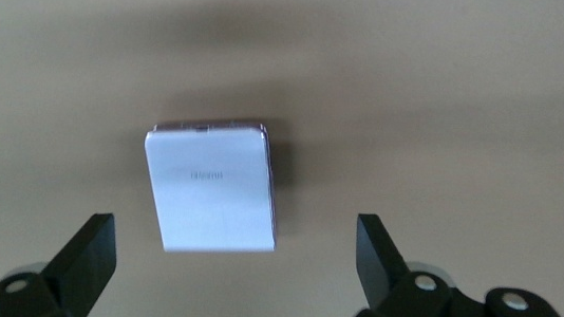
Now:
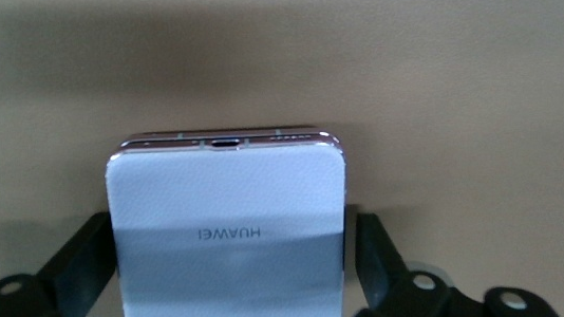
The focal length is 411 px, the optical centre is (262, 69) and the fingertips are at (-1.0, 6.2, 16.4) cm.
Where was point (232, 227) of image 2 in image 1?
[207, 172]
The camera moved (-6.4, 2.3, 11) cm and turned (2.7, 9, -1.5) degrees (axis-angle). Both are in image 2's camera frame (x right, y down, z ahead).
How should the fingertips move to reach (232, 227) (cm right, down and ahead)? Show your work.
In image 1: (207, 172)
Lens distortion: small
Without the rotation = (207, 172) rotated by (-2.7, -9, 1.5) degrees = (135, 194)
Shift in x = 135 - 232 = -97 px
Pixels from centre = 135 - 262 = -127 px
Depth = (focal length * move right - pixels from centre * move ahead) / shift = (411 * (-6.4) - (-127) * 11) / (-97) = (-2630.4 - (-1397)) / (-97) = -1233.4 / (-97) = 12.7 cm
Right of the camera = (x - centre x) * depth / focal length = (232 - 262) * 12.7 / 411 = -0.9 cm
Down from the camera = (y - centre y) * depth / focal length = (227 - 69) * 12.7 / 411 = 4.9 cm
From the fingertips = (right, down, depth) - fingertips = (-0.9, 4.9, 12.7) - (-1.0, 6.2, 16.4) = (0.1, -1.3, -3.7) cm
Would the fingertips close on that exact spot? maybe
